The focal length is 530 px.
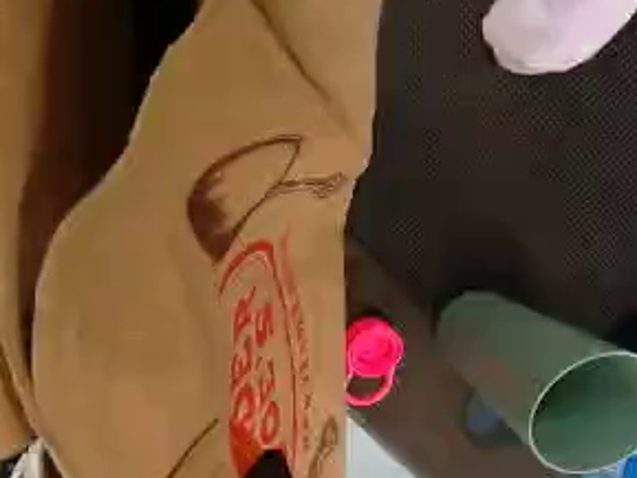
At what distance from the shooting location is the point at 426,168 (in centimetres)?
49.2

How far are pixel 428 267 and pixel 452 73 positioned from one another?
0.159m

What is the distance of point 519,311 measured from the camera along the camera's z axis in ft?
1.497

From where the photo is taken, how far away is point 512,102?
1.632 ft

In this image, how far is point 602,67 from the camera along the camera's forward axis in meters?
0.510

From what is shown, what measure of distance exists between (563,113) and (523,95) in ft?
0.130

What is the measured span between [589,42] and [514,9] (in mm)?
56

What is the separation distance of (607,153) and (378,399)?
0.290m

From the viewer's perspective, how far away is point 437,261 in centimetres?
51.1

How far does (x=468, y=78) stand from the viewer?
0.484m

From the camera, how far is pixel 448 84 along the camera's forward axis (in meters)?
0.482

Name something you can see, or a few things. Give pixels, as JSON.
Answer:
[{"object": "bag", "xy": [173, 300]}]

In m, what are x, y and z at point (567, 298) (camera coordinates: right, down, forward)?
(0.232, 0.062, 0.552)

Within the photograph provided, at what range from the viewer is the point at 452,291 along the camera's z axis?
522mm

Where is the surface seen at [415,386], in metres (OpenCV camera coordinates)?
(0.096, 0.149, 0.535)
